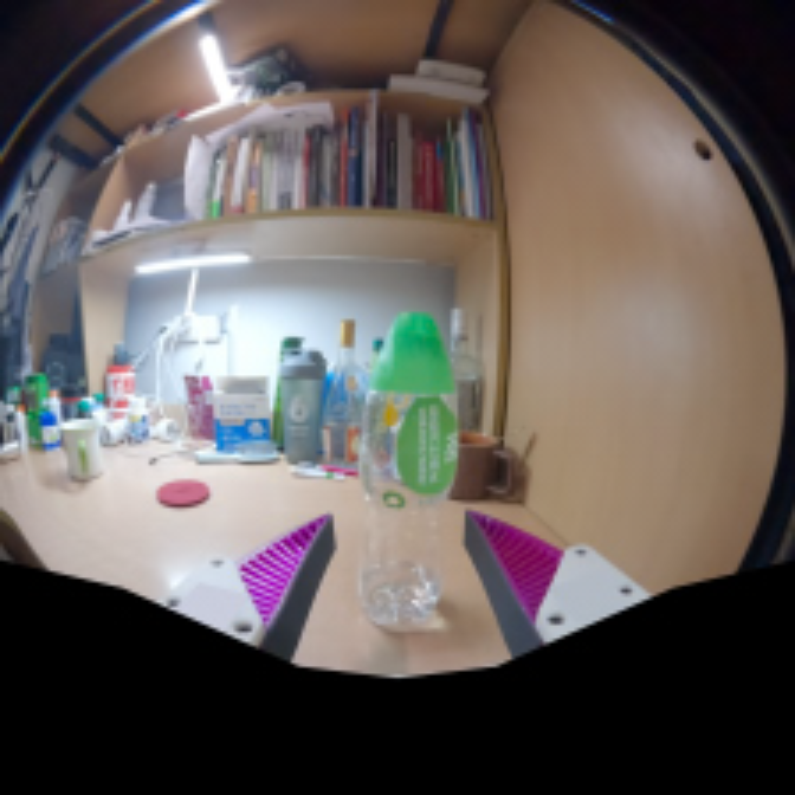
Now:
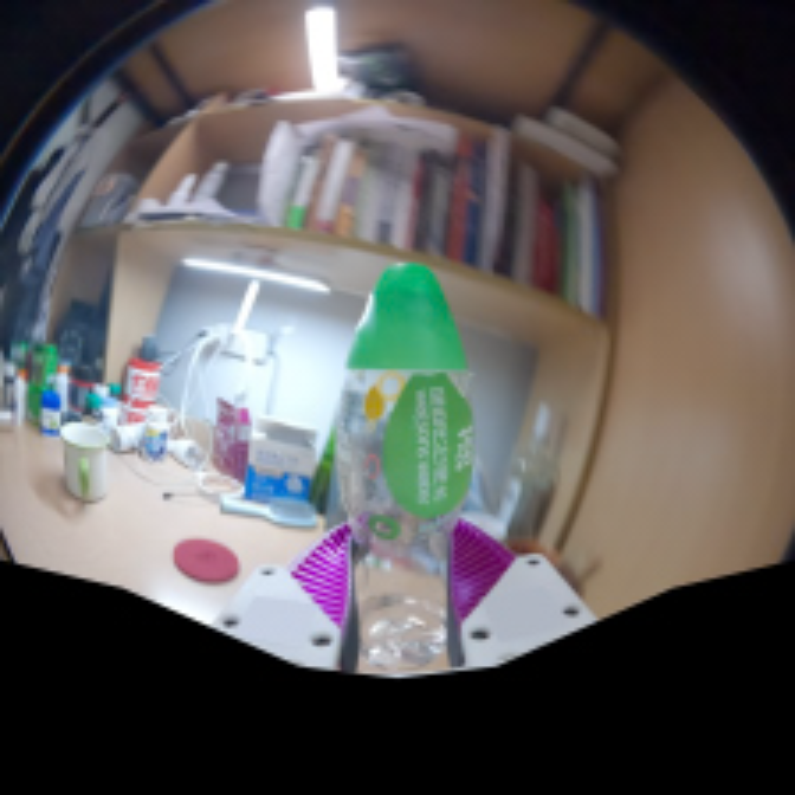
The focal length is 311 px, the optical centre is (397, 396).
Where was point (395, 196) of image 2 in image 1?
[291, 170]
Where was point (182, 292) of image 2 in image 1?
[139, 301]
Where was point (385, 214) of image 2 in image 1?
[283, 187]
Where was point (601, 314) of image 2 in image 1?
[489, 218]
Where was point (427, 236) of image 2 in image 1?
[320, 193]
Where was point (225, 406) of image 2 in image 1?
[191, 380]
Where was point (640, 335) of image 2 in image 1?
[525, 225]
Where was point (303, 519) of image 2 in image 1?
[266, 455]
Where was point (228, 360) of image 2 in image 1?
[189, 347]
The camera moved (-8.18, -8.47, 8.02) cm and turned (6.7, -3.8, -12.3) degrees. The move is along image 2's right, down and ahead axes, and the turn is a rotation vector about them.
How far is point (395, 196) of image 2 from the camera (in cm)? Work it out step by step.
In image 1: (291, 170)
Lens distortion: too large to triangulate
Depth ≈ 44.5 cm
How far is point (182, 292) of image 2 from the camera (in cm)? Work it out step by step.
In image 1: (139, 301)
Lens distortion: too large to triangulate
Depth ≈ 73.9 cm
